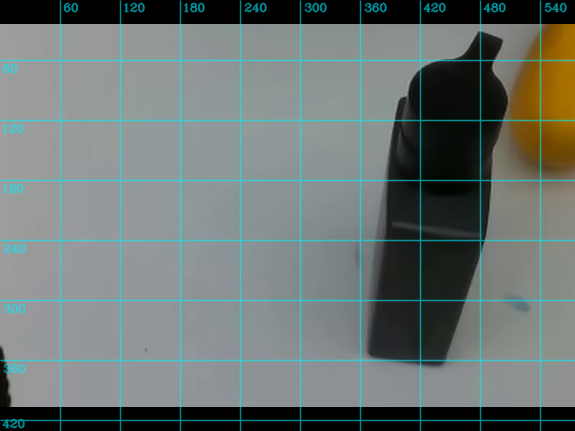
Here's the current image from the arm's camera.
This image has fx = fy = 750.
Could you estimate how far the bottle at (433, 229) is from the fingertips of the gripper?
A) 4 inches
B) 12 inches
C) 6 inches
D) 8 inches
C)
